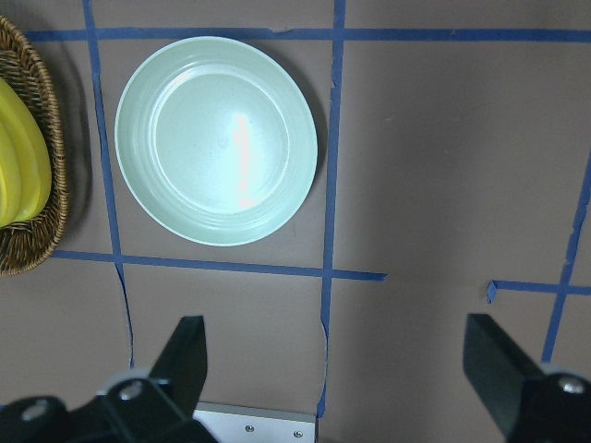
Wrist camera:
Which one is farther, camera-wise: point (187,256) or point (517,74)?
Point (187,256).
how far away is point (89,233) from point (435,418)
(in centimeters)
44.9 cm.
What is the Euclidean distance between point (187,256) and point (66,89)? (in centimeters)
20.8 cm.
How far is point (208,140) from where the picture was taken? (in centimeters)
42.3 cm.
